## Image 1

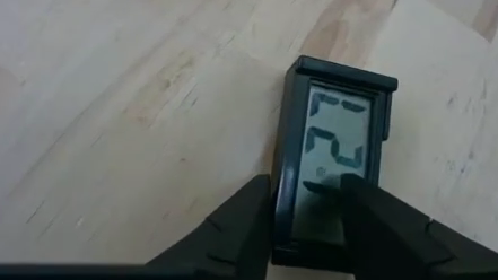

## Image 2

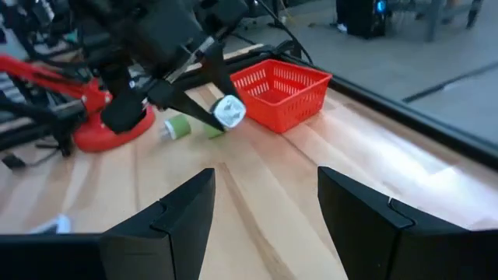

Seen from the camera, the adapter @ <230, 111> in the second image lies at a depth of 268 millimeters.
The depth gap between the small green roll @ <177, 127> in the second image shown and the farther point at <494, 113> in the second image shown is 1165 millimeters.
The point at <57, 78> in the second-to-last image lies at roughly 114 millimeters from the camera.
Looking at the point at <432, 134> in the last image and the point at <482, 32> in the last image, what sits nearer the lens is the point at <432, 134> in the last image.
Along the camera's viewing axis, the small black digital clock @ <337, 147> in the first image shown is 112 millimeters out.
